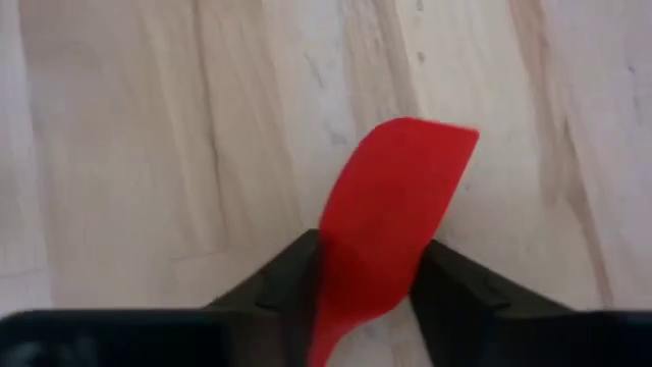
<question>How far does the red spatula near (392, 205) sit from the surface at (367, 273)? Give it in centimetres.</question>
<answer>2.2cm</answer>
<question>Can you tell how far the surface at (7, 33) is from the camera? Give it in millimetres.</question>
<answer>109mm</answer>
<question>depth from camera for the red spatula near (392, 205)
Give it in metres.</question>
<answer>0.096m</answer>
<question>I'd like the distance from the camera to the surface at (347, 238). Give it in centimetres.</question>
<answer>9.8cm</answer>
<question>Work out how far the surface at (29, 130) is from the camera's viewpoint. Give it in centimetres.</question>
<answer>10.9cm</answer>
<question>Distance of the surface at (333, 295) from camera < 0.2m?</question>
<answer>Yes</answer>
